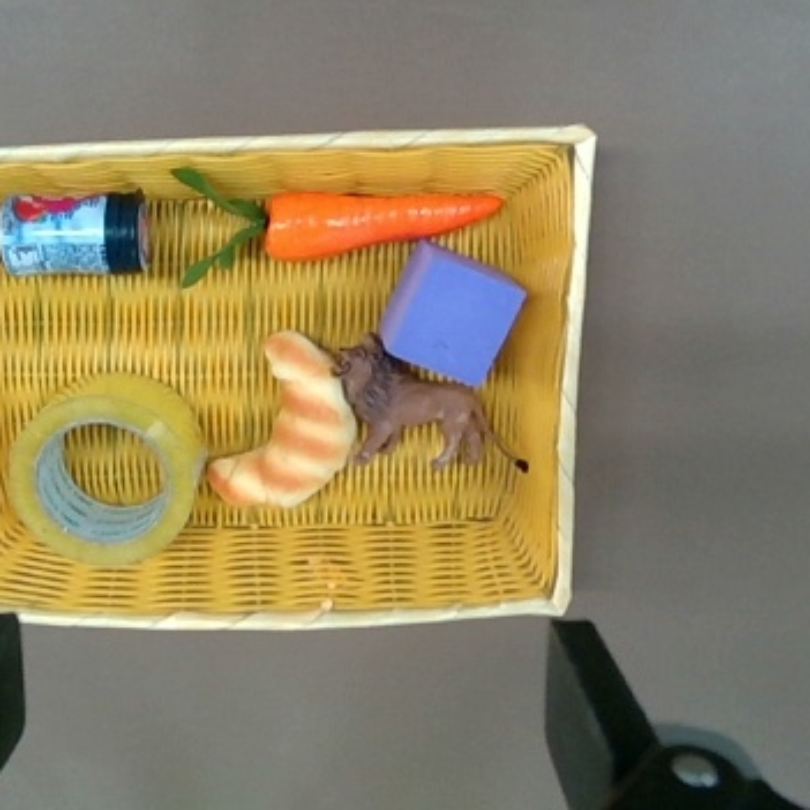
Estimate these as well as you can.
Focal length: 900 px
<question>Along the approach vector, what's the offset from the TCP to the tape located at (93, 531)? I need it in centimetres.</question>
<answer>Around 37.9 centimetres</answer>
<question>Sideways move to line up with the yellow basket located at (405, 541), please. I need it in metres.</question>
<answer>Right 0.049 metres</answer>
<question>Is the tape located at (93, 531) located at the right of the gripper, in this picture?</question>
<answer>No</answer>
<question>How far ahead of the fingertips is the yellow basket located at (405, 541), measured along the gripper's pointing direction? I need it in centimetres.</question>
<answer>Around 40.4 centimetres</answer>
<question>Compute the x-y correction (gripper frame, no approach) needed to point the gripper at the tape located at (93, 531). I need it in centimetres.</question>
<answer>Left 14.6 centimetres, down 11.9 centimetres</answer>
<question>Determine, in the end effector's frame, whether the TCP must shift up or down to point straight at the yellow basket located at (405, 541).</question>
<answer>Down</answer>
